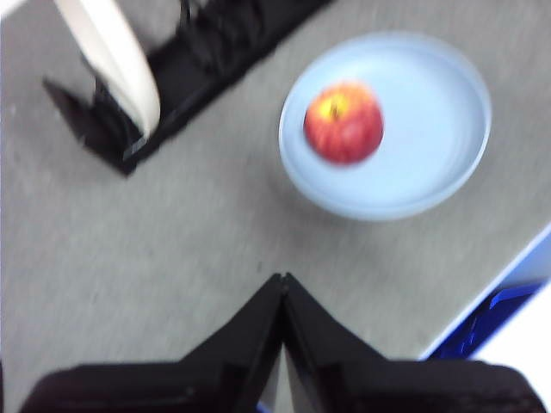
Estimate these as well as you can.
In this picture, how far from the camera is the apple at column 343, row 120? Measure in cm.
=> 38.2 cm
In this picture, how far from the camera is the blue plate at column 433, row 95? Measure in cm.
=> 40.3 cm
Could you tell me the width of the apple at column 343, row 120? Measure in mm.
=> 76 mm
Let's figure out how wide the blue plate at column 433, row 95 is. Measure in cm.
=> 20.0 cm
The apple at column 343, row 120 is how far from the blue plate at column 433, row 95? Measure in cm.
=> 10.3 cm
